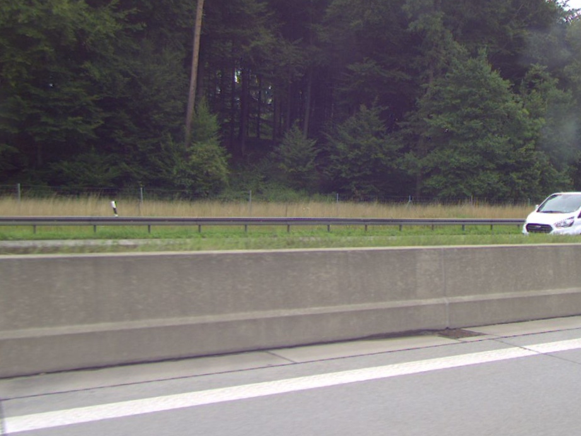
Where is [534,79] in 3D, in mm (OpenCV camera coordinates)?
(21788, -11865, 54216)

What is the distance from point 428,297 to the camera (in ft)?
24.8

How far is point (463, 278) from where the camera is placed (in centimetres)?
788

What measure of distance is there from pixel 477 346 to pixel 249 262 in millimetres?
2478

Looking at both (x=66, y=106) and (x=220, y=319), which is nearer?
(x=220, y=319)

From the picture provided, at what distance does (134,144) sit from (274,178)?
1268 centimetres

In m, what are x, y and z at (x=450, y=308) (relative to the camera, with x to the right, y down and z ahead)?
(1.99, 1.09, 7.68)

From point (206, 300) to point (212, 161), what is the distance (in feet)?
141

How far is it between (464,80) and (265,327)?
157 ft

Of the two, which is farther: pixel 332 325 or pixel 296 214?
pixel 296 214

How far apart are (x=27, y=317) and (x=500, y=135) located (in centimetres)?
4738

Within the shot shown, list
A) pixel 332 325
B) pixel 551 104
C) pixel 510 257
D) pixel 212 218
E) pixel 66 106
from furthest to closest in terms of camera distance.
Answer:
1. pixel 551 104
2. pixel 66 106
3. pixel 212 218
4. pixel 510 257
5. pixel 332 325

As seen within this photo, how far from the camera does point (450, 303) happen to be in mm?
7678

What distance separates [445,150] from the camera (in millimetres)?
49207

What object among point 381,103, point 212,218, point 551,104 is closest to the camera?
point 212,218

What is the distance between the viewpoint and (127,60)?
45.6 meters

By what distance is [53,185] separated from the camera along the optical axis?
46073mm

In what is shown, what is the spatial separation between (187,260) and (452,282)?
137 inches

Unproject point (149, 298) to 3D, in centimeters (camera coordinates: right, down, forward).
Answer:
(-133, 74, 601)

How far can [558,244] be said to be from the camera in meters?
8.78

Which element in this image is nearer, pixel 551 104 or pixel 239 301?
pixel 239 301

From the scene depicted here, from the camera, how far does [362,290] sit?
7.15 metres

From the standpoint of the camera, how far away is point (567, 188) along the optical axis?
5328 centimetres
